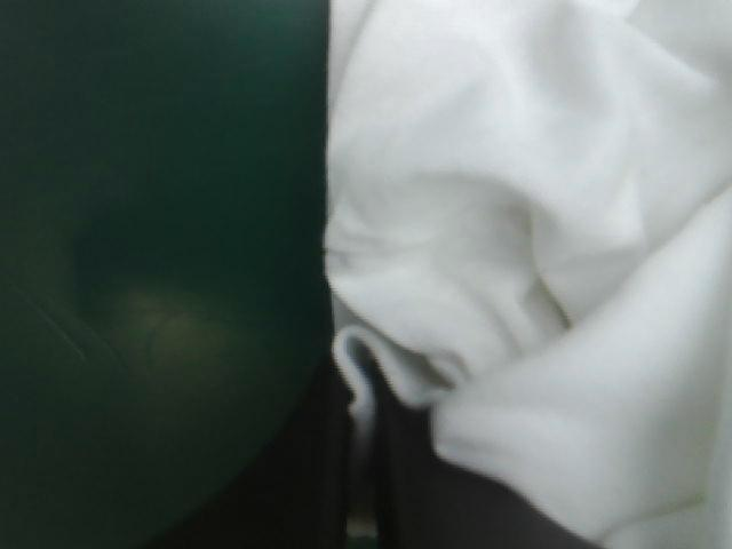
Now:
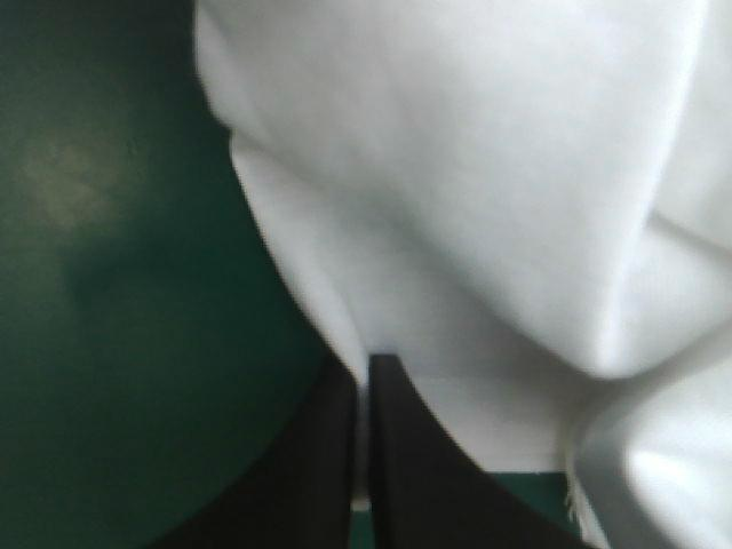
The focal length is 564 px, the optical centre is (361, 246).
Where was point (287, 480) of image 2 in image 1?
on the gripper
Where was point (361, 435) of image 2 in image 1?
on the gripper
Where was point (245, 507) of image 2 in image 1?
on the gripper
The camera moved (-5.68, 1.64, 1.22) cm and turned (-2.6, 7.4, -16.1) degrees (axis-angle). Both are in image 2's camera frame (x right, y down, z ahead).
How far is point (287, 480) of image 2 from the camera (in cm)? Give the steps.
Same point in image 1: it moves with the camera, so can't triangulate
Depth by eye ≈ 7.3 cm
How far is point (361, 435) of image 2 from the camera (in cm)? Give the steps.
Same point in image 1: it moves with the camera, so can't triangulate
Depth by eye ≈ 11.0 cm
